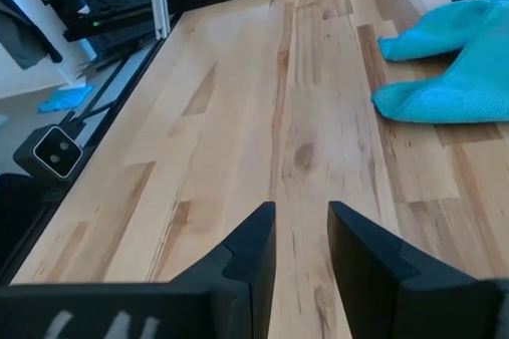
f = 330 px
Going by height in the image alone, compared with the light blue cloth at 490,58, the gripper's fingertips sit lower.
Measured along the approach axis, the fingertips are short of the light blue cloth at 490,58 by 7.3 inches.
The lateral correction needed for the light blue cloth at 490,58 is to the right.
